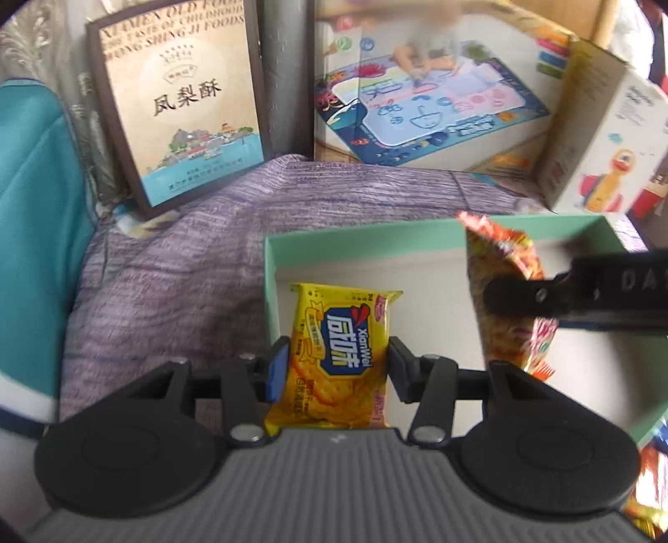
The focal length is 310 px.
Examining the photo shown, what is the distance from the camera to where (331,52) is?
0.818 ft

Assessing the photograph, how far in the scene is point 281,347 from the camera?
5.00 inches

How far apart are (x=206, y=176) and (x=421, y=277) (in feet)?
0.813

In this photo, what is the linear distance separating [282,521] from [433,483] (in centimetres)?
2.8

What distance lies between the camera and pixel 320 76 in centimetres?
27.1

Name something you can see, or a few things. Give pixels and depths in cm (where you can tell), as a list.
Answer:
- purple striped cloth [188,251]: 26.7 cm
- framed pastry box [180,100]: 24.2 cm
- duck toy box [610,167]
- drawing-mat toy box [430,96]: 29.0 cm
- orange packet [501,267]: 13.4 cm
- green box [269,272]: 21.1 cm

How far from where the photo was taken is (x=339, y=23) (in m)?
0.226

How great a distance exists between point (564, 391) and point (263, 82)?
0.421 meters

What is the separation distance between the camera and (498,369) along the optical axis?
8.7cm

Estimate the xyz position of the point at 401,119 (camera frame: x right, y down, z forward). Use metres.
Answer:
(0.071, -0.166, 0.313)

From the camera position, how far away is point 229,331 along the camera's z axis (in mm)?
229

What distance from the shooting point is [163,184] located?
0.284 meters

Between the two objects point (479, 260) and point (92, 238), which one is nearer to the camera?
point (479, 260)

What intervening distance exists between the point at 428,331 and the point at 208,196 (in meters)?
0.249

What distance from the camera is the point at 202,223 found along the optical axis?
0.910 feet

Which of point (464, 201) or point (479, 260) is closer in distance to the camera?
point (479, 260)

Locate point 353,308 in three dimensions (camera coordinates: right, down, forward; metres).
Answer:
(0.008, 0.019, 0.147)
